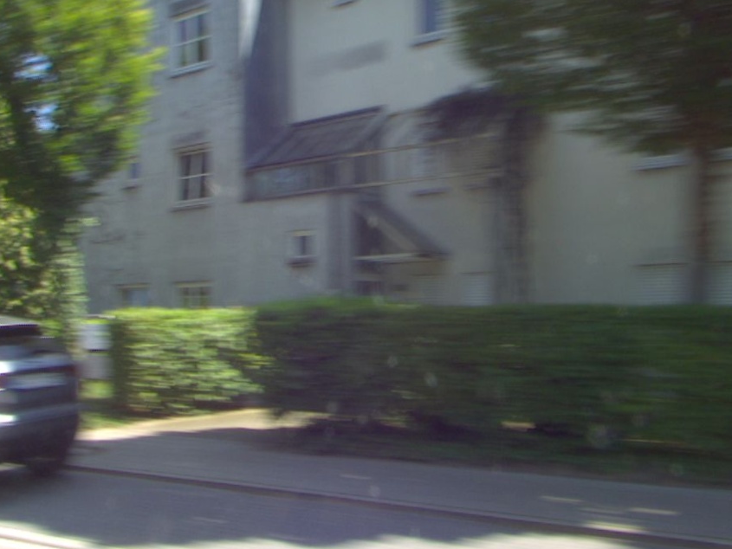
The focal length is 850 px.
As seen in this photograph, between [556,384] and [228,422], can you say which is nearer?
[556,384]

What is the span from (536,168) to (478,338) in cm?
749

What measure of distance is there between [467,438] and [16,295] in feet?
86.0

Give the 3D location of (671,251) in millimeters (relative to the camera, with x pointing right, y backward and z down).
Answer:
(4812, -13909, -331)

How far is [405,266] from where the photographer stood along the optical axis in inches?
660

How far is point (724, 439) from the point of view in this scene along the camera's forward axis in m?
7.56

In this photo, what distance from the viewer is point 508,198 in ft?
46.9

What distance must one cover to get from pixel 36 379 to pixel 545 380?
4662 millimetres

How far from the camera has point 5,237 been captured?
97.4 ft

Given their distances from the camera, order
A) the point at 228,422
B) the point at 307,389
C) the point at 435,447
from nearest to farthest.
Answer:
the point at 435,447
the point at 307,389
the point at 228,422

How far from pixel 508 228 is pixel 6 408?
33.6ft

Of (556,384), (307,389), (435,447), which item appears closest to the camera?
(556,384)

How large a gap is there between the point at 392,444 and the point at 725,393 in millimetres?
3302

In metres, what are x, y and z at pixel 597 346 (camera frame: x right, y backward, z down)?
(2.09, -7.90, 0.64)

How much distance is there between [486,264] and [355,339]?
23.2 feet

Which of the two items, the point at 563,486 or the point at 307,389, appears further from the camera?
the point at 307,389

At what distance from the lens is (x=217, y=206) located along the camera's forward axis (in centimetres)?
1765

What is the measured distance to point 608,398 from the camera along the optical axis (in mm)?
7849

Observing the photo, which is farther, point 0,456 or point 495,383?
point 495,383

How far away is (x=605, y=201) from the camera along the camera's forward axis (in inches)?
573

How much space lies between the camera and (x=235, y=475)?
7.91 meters

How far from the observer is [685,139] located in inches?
351

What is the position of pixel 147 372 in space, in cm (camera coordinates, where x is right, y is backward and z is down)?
(-308, -1172, 133)
